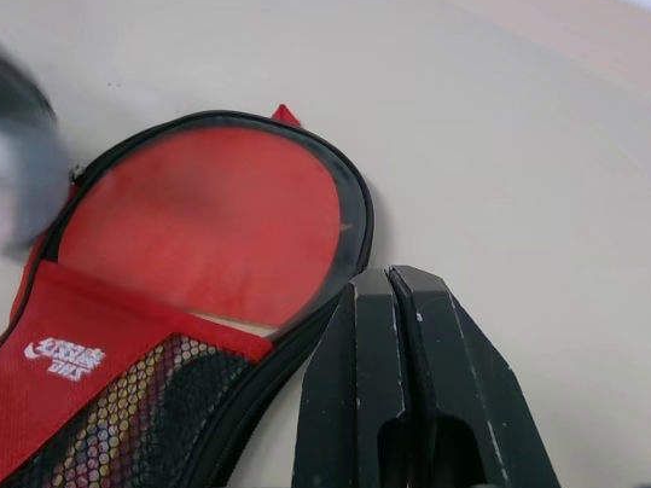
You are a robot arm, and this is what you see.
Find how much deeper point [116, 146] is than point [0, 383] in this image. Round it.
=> The gap is 0.09 m.
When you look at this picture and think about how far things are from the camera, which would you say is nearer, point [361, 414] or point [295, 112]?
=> The nearer one is point [361, 414].
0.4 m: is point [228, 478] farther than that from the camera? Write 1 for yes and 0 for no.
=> 0
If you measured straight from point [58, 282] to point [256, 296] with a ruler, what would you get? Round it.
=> They're about 0.10 m apart.
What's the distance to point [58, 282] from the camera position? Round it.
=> Looks like 0.23 m.
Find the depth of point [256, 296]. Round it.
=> Roughly 0.24 m from the viewpoint.
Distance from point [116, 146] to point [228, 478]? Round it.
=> Somewhere around 0.20 m.
